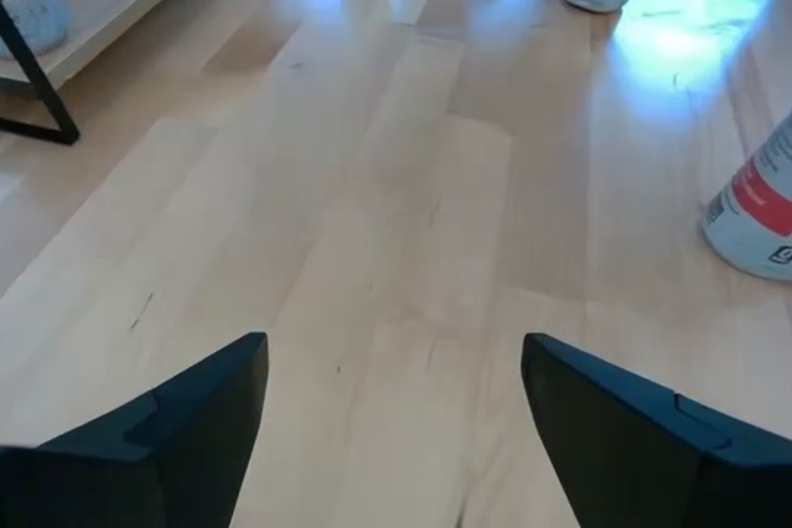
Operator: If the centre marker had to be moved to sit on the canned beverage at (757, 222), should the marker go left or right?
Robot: Right.
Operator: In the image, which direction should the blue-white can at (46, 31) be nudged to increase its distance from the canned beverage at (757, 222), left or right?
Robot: Left.
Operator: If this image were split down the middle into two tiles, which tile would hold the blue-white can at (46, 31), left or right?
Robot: Left.
